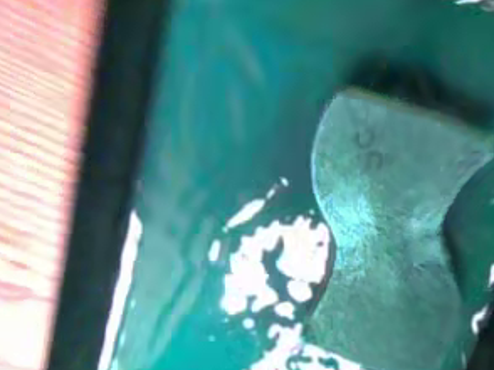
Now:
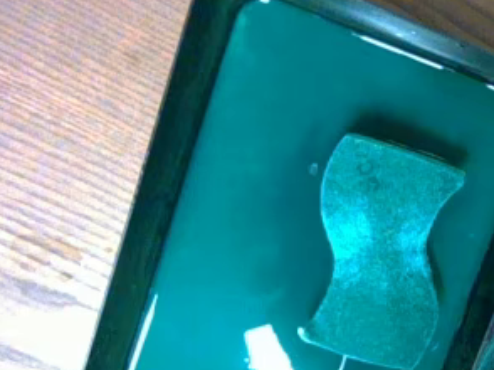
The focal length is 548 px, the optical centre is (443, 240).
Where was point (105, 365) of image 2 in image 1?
[74, 368]
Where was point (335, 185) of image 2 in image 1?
[327, 160]
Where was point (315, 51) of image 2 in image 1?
out of view
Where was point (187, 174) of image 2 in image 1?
[145, 143]
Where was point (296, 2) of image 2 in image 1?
out of view
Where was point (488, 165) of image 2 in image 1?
out of view
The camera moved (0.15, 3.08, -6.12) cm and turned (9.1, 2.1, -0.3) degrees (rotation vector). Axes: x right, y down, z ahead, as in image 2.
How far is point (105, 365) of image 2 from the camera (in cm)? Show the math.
In image 1: (74, 368)
Lens distortion: too large to triangulate
Depth by eye ≈ 28.5 cm
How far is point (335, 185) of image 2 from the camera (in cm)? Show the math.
In image 1: (327, 160)
Lens distortion: small
Without the rotation = (327, 160) rotated by (-9.1, -2.1, 0.3) degrees = (307, 247)
Disparity in y = 247 − 185 = 62 px
Pixels from centre = 247 − 240 = 7 px
Depth = (focal length × move down − pixels from centre × move ahead) ÷ disparity = (548 × 3.08 − 7 × (-6.12)) ÷ 62 = (1687.84 − (-42.84)) ÷ 62 = 1730.68 ÷ 62 = 27.9 cm
